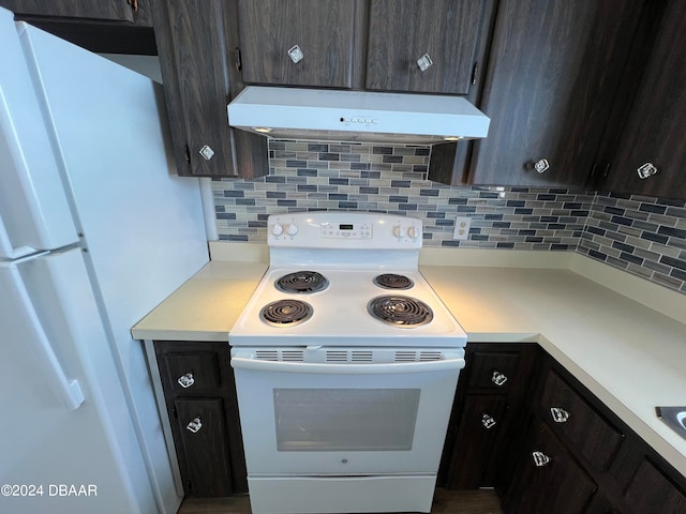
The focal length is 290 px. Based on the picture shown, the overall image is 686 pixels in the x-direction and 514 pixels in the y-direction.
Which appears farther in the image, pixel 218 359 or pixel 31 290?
pixel 218 359

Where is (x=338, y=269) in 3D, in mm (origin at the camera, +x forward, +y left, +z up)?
(1482, 24, -62)

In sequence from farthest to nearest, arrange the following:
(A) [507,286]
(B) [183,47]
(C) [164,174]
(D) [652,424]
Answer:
1. (A) [507,286]
2. (C) [164,174]
3. (B) [183,47]
4. (D) [652,424]

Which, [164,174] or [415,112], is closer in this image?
[415,112]

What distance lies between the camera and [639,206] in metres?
1.25

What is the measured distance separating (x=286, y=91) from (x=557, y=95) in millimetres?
950

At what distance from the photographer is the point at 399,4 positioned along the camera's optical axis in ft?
3.05

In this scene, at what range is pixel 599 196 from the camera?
1459 millimetres

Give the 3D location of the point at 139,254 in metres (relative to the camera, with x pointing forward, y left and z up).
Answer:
(1.01, 0.70, 0.01)

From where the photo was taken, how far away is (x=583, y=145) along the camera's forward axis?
3.62 ft

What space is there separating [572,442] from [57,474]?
1.60 meters

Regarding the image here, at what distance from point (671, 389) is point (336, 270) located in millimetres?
1175

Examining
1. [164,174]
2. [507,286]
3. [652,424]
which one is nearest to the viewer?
[652,424]

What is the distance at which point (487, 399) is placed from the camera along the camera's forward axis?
1151 millimetres

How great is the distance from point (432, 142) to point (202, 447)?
63.4 inches

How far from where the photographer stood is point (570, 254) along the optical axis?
1.60m

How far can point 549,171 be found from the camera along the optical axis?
44.4 inches

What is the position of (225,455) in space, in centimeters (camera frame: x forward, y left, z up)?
(120, 48, -81)

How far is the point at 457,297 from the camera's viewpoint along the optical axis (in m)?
1.28

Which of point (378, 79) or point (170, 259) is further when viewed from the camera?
point (170, 259)

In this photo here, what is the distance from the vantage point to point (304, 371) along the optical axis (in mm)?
950

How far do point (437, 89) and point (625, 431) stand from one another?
1.12m

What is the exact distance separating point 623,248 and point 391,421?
129 centimetres
